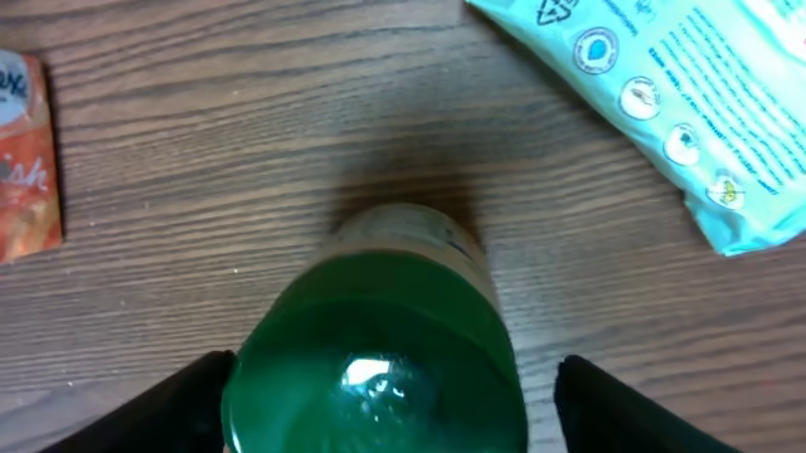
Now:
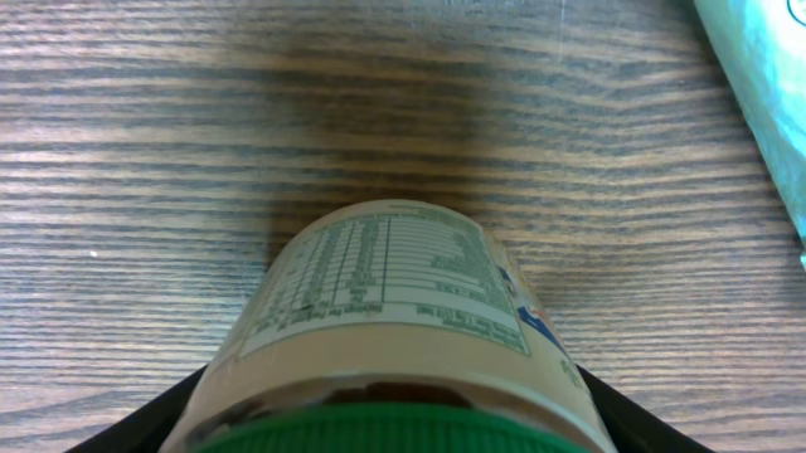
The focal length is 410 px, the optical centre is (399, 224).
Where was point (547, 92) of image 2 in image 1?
[487, 128]
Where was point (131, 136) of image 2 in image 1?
[257, 194]
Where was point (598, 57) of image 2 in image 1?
[512, 104]
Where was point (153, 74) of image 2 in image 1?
[267, 159]
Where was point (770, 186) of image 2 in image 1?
[647, 162]
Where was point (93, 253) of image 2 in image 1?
[235, 270]
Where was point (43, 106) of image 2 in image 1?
[211, 186]
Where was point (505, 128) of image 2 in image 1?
[467, 154]
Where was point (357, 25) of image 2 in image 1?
[372, 113]
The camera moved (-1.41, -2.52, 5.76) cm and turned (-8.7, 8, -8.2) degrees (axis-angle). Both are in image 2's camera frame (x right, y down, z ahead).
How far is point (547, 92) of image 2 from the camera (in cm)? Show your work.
Match in image 1: (487, 128)
Lens distortion: small
Without the rotation = (487, 128) rotated by (8.7, -8, 8.2) degrees = (449, 73)
Shift in x = 449 - 547 = -98 px
Pixels from centre = 449 - 399 = 50 px
Depth = (focal length × move right - pixels from centre × move ahead) / shift = (410 × (-1.41) - 50 × 5.76) / (-98) = (-578.1 - 288) / (-98) = -866.1 / (-98) = 8.8 cm
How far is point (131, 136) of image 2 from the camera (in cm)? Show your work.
Match in image 1: (257, 194)
Lens distortion: small
Without the rotation = (257, 194) rotated by (8.7, -8, 8.2) degrees = (195, 100)
Shift in x = 195 - 131 = 64 px
Pixels from centre = 195 - 399 = -204 px
Depth = (focal length × move right - pixels from centre × move ahead) / shift = (410 × (-1.41) - (-204) × 5.76) / 64 = (-578.1 - (-1175.04)) / 64 = 596.94 / 64 = 9.3 cm
